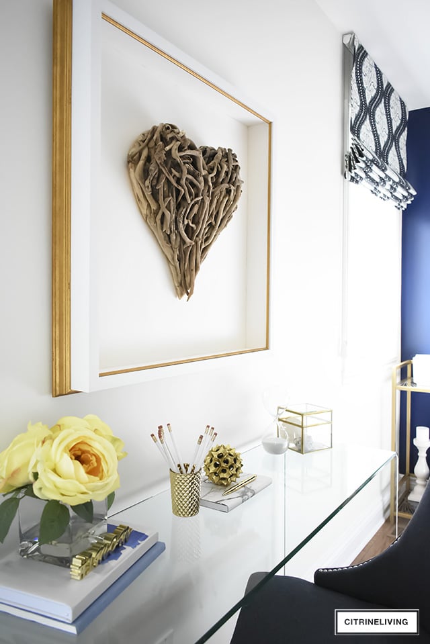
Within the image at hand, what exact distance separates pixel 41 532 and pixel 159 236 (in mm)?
687

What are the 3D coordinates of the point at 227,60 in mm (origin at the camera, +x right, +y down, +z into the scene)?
(37, -768, 1498)

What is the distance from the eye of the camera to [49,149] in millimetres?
959

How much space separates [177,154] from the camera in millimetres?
1208

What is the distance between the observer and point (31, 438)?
807 mm

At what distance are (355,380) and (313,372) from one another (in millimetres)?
535

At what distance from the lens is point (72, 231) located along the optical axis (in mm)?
962

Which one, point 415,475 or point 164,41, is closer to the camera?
point 164,41

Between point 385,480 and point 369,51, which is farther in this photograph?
point 385,480

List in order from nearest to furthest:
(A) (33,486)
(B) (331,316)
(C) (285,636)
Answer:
(A) (33,486)
(C) (285,636)
(B) (331,316)

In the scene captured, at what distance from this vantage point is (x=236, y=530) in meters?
1.09

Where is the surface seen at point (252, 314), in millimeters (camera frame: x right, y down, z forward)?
(114, -23, 1555)

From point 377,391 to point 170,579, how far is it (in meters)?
2.29

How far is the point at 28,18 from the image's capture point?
91 cm

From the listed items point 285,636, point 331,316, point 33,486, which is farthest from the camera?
point 331,316

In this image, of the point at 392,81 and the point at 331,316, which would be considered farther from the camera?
the point at 392,81

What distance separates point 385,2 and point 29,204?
1951 millimetres

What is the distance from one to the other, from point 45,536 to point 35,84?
78 centimetres

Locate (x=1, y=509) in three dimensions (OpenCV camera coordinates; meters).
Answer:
(-0.33, 0.29, 0.79)

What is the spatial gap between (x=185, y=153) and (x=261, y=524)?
881mm

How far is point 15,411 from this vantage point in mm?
918

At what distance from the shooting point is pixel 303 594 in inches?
49.8

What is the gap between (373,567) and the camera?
127 cm
